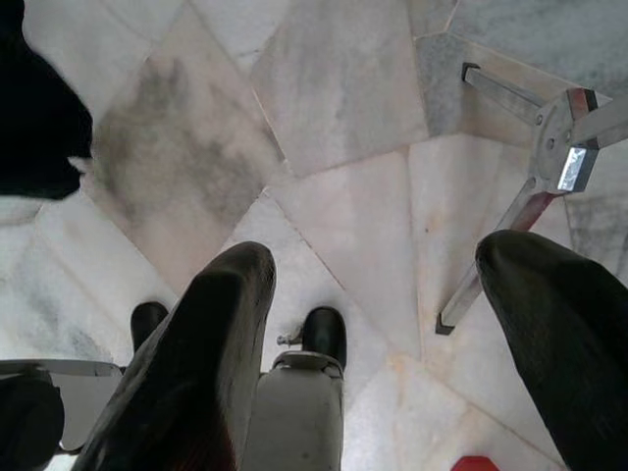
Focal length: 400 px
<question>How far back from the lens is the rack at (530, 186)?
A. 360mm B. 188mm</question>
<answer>A.</answer>
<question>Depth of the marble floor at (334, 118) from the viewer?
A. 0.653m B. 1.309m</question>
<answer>A.</answer>
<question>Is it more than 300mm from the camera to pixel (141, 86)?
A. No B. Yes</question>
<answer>B.</answer>
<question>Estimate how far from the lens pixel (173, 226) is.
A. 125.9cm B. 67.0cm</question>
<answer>B.</answer>
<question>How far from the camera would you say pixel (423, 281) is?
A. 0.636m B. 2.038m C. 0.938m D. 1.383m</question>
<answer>A.</answer>
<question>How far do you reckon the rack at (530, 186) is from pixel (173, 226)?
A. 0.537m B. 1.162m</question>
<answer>A.</answer>
